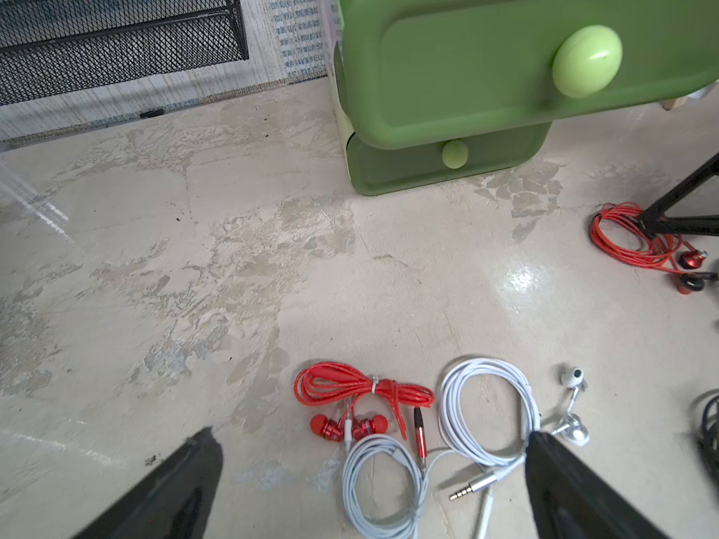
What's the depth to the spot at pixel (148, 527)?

about 2.6 inches

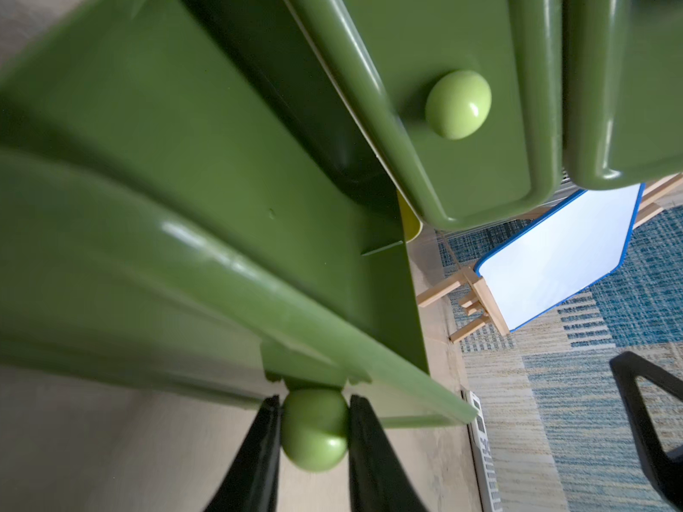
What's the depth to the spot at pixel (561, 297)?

about 21.4 inches

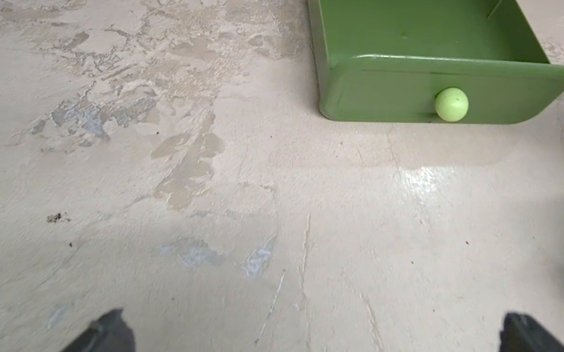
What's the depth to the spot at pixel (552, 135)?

about 13.0 inches

